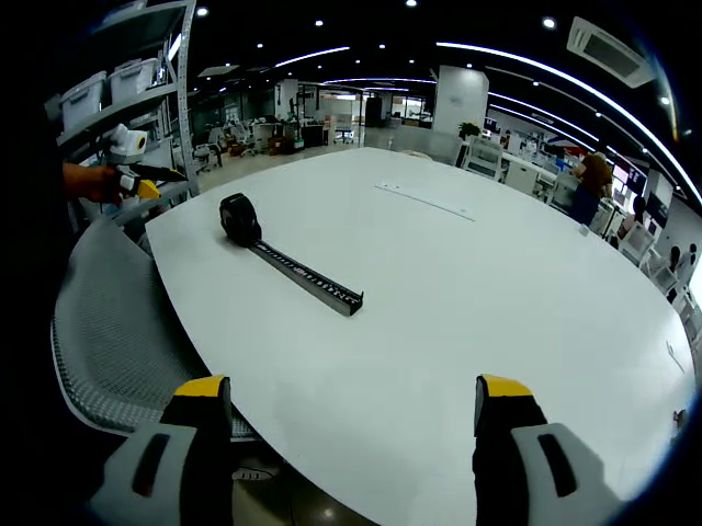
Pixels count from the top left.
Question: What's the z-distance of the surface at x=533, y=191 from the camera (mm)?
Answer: From the viewpoint of this photo, the surface at x=533, y=191 is 2241 millimeters away.

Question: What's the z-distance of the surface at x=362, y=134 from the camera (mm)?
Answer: From the viewpoint of this photo, the surface at x=362, y=134 is 5066 millimeters away.

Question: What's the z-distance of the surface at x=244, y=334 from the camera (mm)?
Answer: From the viewpoint of this photo, the surface at x=244, y=334 is 246 millimeters away.

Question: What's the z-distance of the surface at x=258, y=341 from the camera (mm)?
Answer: From the viewpoint of this photo, the surface at x=258, y=341 is 242 millimeters away.

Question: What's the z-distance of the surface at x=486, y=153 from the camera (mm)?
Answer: From the viewpoint of this photo, the surface at x=486, y=153 is 2258 millimeters away.

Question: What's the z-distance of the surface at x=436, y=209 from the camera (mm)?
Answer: From the viewpoint of this photo, the surface at x=436, y=209 is 540 millimeters away.

